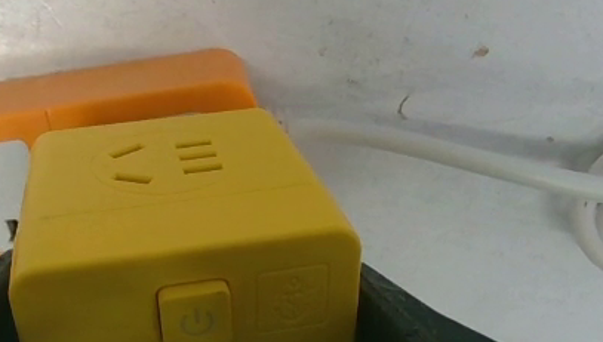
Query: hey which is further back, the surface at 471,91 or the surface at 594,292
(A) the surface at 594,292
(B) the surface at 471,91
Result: (A) the surface at 594,292
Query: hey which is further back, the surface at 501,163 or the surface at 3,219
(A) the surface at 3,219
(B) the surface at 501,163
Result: (B) the surface at 501,163
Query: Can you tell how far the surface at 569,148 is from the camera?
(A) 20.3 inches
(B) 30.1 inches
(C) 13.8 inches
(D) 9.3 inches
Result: (D) 9.3 inches
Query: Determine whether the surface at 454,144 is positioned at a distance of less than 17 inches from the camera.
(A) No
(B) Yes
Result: (B) Yes
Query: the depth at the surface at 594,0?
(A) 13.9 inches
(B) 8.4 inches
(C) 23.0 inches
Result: (B) 8.4 inches
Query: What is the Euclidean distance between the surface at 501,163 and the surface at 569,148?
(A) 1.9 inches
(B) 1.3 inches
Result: (B) 1.3 inches
